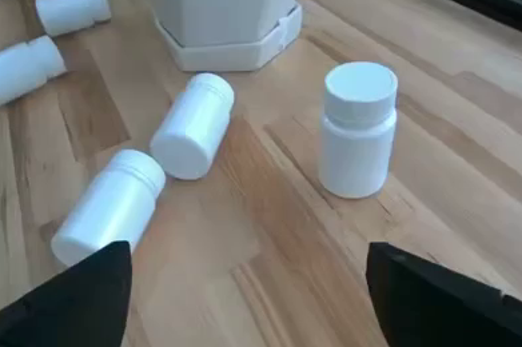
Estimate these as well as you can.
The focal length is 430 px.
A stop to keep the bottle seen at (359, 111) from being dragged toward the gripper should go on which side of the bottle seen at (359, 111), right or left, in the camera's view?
left
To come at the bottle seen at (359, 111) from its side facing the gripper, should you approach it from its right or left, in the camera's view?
left
